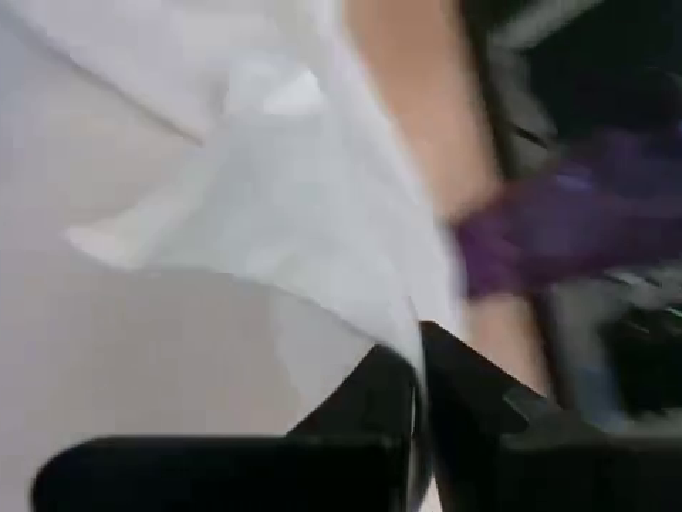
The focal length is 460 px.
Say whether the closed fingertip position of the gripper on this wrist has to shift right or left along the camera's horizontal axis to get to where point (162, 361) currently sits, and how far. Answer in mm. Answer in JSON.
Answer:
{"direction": "left", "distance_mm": 85}

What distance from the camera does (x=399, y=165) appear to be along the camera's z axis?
310 millimetres

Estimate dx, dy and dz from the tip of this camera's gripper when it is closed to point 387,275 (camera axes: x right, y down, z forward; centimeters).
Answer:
(1.0, -0.8, 15.8)

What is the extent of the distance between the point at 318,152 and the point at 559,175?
5.25 inches

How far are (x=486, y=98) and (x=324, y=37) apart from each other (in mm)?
185

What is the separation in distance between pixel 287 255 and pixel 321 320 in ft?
0.120

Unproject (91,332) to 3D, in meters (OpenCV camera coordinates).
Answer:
(-0.088, 0.027, 0.168)

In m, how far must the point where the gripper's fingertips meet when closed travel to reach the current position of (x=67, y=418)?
0.121

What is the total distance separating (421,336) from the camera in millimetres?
94

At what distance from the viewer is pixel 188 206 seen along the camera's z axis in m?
0.207

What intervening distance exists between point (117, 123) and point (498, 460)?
7.89 inches

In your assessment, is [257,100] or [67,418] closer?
[67,418]

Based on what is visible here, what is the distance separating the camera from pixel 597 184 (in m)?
0.219

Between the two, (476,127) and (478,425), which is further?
(476,127)

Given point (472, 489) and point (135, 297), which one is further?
point (135, 297)

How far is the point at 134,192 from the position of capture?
0.194m

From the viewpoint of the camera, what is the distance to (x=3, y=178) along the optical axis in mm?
167

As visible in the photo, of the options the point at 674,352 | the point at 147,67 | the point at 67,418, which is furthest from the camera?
the point at 674,352

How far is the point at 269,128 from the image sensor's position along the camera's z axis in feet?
0.817

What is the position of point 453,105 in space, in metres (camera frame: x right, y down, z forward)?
(0.096, -0.127, 0.384)

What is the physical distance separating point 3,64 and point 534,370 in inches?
13.66

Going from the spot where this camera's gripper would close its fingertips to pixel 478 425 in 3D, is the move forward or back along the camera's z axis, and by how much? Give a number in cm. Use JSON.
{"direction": "back", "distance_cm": 4.7}

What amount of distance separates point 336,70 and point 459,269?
153mm

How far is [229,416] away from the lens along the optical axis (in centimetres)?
18.7

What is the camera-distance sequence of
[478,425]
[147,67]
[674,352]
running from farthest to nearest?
[674,352], [147,67], [478,425]

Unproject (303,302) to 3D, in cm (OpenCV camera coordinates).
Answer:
(-1.8, 2.3, 22.7)

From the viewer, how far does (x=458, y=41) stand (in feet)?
1.407
